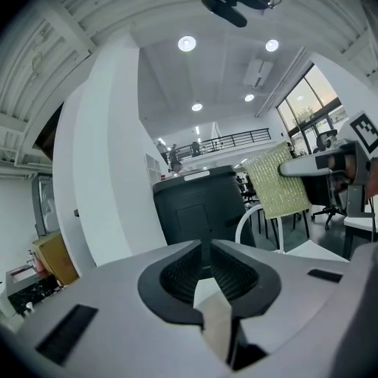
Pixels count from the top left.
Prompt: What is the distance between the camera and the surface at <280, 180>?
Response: 0.147 metres.

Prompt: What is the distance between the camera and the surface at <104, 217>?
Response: 0.303 metres.

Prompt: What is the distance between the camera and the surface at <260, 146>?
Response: 5.055 metres.

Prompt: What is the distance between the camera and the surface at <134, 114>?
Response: 0.497 metres.

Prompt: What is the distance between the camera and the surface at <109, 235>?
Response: 0.302 metres.

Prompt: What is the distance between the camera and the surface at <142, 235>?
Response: 0.374 metres.

